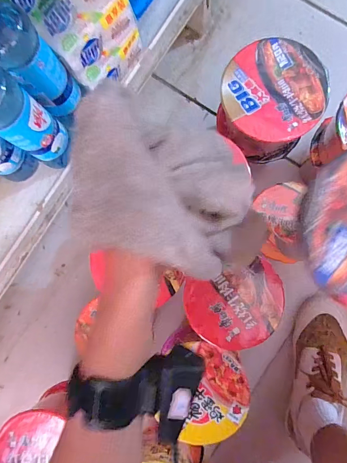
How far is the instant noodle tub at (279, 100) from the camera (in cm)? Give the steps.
Endpoints: (272, 36), (272, 160)
Actual span ≈ 19.3 cm
Span in the image = 160 - 36 = 124 px
Focal length ≈ 320 px
Distance from the camera = focal length × actual span / span in the image = 320 × 19.3 / 124 = 49.8 cm
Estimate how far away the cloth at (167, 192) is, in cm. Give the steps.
Endpoints: (86, 95), (248, 263)
Actual span ≈ 17.3 cm
Span in the image = √((248 - 86)² + (263 - 95)²) = 233 px
Distance from the camera = focal length × actual span / span in the image = 320 × 17.3 / 233 = 23.8 cm
